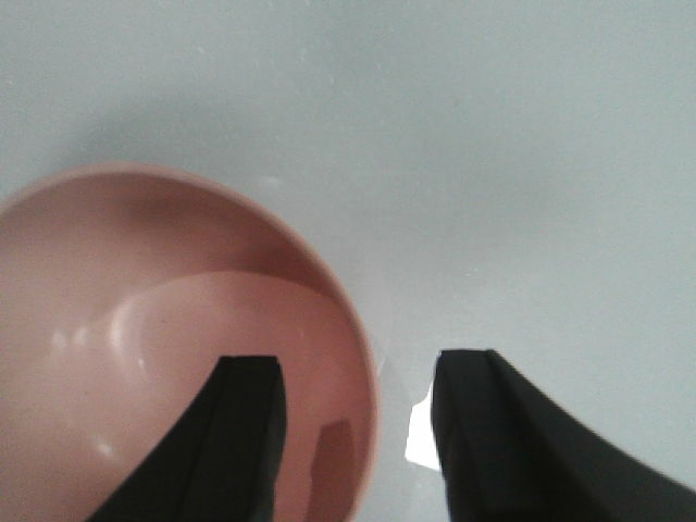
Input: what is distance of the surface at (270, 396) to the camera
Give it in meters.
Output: Roughly 0.090 m from the viewpoint.
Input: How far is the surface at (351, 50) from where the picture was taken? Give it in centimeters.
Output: Its depth is about 19.6 cm.
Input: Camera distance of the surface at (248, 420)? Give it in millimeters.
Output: Maybe 85 mm.
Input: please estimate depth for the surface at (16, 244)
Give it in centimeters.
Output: I'd say 16.0 cm.
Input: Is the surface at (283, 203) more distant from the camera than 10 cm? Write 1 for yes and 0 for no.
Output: 1
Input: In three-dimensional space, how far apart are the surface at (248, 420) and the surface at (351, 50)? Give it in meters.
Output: That's roughly 0.150 m.
